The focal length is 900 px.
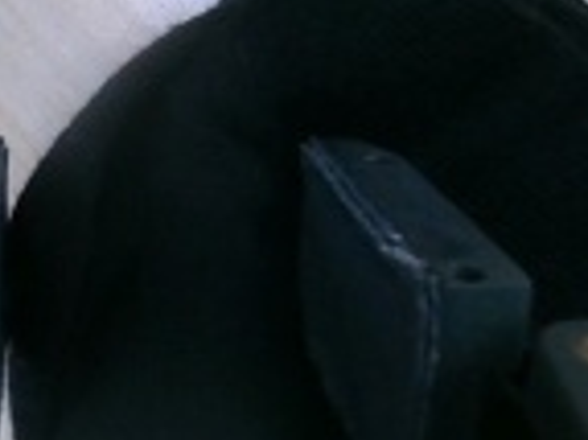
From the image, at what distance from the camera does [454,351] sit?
0.251 ft

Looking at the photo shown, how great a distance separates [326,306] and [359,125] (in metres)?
0.02

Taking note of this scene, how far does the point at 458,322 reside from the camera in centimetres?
7.6

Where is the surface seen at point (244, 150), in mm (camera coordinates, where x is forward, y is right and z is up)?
(106, -6, 8)

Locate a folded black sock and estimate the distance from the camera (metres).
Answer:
[446, 121], 0.103 metres

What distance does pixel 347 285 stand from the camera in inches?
3.56

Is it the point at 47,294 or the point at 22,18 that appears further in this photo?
the point at 22,18

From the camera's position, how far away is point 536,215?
0.10m

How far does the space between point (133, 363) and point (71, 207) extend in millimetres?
20

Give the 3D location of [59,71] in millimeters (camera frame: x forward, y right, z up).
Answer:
(135, -36, 23)

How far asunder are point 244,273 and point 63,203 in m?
0.02

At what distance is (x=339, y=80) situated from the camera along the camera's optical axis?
10.2 cm

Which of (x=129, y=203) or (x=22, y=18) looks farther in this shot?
(x=22, y=18)

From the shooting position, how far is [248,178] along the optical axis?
10.6 cm

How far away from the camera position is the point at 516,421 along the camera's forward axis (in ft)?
0.25

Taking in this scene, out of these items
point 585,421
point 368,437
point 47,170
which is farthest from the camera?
point 47,170

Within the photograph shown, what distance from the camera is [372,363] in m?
0.09
